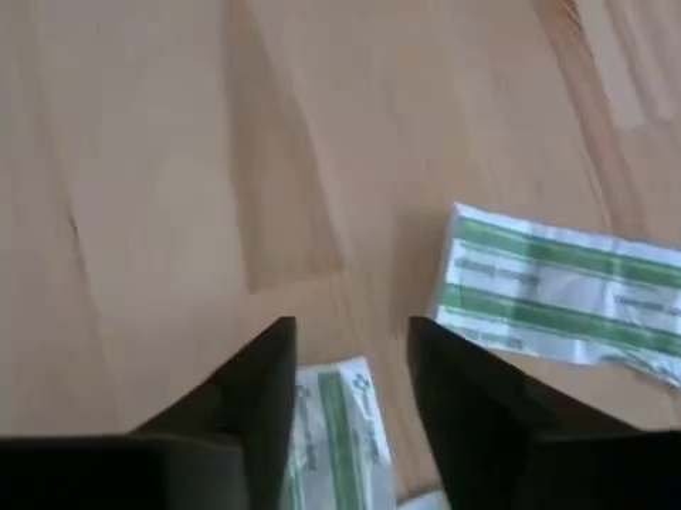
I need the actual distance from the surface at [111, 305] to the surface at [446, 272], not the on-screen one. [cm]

Approx. 10.8 centimetres.

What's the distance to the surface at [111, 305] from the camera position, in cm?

Approx. 14.7 centimetres.

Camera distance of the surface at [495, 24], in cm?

Approx. 15.3 centimetres.

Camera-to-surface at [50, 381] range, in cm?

Approx. 14.5 centimetres.

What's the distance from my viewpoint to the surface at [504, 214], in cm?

Approx. 14.9 centimetres.

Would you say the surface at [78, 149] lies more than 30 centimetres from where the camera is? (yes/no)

No.

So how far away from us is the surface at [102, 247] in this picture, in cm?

Approx. 14.8 centimetres.

